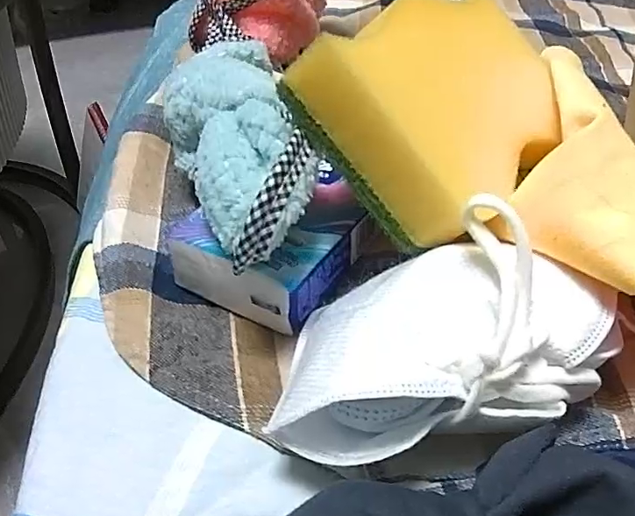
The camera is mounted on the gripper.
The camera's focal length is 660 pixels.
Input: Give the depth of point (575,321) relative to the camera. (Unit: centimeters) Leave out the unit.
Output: 16.2
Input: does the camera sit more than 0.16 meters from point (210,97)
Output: yes
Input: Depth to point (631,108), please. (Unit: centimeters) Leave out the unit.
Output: 27.3
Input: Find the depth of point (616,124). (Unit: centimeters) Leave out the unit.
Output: 17.6
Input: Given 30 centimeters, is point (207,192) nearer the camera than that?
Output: yes
